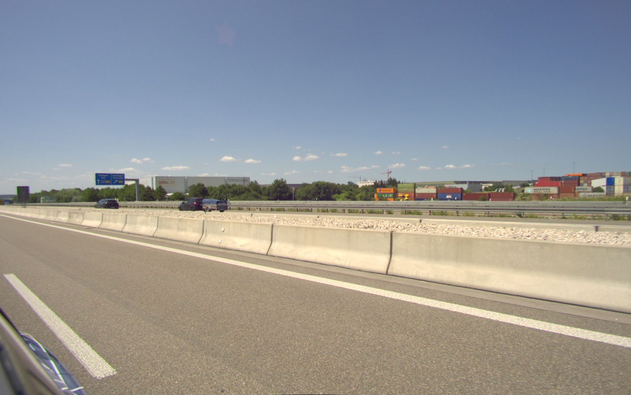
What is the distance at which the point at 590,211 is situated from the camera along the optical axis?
18.4 m

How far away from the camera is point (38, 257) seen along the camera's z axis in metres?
8.79

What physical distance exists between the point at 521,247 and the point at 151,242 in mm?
10771

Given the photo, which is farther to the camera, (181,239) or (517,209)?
(517,209)

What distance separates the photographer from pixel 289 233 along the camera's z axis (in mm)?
8259

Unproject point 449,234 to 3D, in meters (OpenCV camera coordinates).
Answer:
(2.40, 0.65, 5.66)

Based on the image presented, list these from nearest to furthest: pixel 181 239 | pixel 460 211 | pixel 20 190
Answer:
pixel 181 239
pixel 460 211
pixel 20 190

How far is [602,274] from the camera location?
433 centimetres

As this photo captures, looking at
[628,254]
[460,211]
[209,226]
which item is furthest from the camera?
[460,211]

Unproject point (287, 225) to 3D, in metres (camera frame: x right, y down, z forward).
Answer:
(-0.58, 0.72, 8.29)

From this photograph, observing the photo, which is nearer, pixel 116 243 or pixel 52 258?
pixel 52 258

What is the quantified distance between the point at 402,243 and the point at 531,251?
2057 millimetres

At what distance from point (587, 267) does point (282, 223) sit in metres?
6.70

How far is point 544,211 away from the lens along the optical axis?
19833mm

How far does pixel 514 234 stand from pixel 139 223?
14120 millimetres

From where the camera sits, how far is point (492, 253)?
5.23m

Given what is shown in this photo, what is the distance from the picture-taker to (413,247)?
19.8 ft

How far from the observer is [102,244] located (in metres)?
11.4

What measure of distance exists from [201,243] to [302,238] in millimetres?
4350

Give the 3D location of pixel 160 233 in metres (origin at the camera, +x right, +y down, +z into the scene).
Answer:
(-5.88, 1.42, 12.85)

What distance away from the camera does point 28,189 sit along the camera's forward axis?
43753mm

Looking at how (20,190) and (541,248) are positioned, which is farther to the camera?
(20,190)

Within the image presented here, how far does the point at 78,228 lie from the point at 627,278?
21.7 metres
